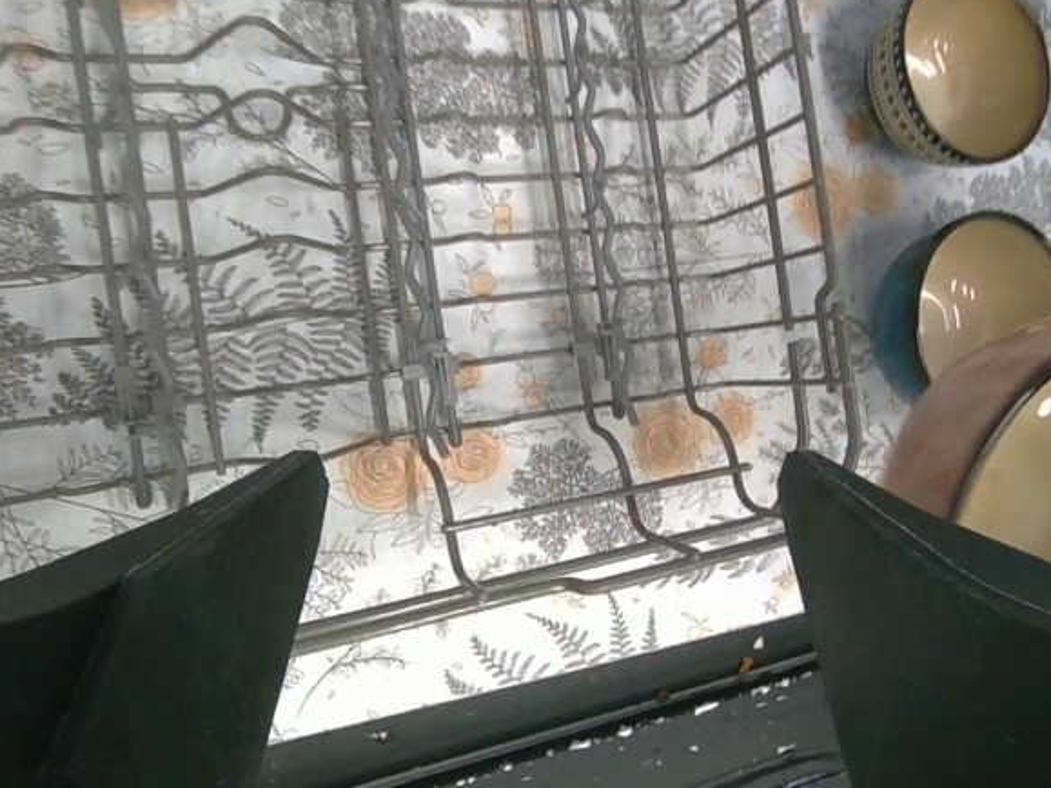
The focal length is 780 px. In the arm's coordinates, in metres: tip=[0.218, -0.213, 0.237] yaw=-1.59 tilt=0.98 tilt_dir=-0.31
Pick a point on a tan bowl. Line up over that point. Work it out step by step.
Tan bowl: pixel (957, 57)
Going straight down, the gripper lands at: (369, 423)
Gap right in the image ~ 0.335 m
Gap up in the image ~ 0.216 m
Image right, in the arm's axes = (cos(yaw), sin(yaw)) = (cos(-1.59), sin(-1.59)) = (-0.019, -1.000)
Image up, in the arm's axes = (-sin(yaw), cos(yaw)) = (1.000, -0.019)
Move = gap right * image right + gap up * image up = 0.335 * (-0.019, -1.000) + 0.216 * (1.000, -0.019) = (0.210, -0.339) m
New position = tip + move = (0.218, -0.213) + (0.210, -0.339) = (0.428, -0.552) m
Length of the move = sqrt(0.210**2 + (-0.339)**2) = 0.399 m
Lined up to begin with (within 0.02 m)? 0.399 >= 0.02, so no
